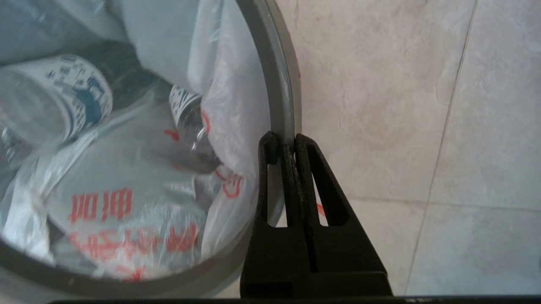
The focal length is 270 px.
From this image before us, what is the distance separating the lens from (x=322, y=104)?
1.327ft

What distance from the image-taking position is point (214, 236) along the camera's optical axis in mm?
159

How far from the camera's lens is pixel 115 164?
0.182m

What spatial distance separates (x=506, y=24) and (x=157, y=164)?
45.3 centimetres

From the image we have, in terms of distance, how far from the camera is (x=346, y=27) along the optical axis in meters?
0.368

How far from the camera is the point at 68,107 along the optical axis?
18.4cm

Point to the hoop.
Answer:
(282,84)

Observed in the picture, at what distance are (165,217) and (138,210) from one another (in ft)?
0.058

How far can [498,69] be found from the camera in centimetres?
37.0

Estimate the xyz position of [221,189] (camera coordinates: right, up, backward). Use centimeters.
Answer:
(-2.9, -2.2, -16.2)

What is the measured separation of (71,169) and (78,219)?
0.034 m

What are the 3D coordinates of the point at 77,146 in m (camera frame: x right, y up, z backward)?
(-0.134, 0.005, -0.187)

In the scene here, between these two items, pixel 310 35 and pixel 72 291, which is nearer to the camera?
pixel 72 291

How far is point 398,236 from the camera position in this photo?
46.3cm

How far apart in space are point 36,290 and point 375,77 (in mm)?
412

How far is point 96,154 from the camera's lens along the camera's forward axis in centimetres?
18.6

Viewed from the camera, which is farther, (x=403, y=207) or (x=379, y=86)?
(x=403, y=207)

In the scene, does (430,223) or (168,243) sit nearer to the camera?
(168,243)
